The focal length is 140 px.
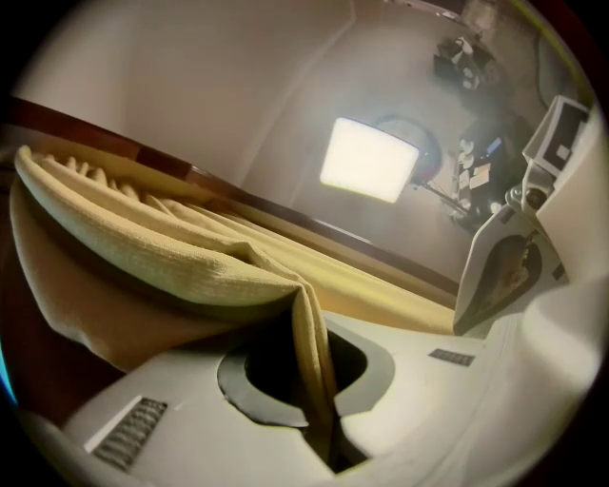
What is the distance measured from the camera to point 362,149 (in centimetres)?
51.3

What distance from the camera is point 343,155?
0.544 m

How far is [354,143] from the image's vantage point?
1.643ft

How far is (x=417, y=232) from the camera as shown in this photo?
700 mm

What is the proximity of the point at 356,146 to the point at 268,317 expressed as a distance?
65.4 centimetres

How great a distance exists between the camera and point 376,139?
467mm

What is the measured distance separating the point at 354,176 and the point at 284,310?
658 mm

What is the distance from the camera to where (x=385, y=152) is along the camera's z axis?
501mm

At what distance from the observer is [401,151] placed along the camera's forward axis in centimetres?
47.9

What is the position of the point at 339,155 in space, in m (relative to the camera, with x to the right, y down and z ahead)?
(0.156, -0.360, 0.548)

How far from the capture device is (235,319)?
87mm

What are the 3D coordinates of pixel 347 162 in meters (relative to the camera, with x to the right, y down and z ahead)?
(0.195, -0.338, 0.561)

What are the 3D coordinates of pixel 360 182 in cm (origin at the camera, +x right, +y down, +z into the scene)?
(26.6, -26.8, 61.0)

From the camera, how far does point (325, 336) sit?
76 mm
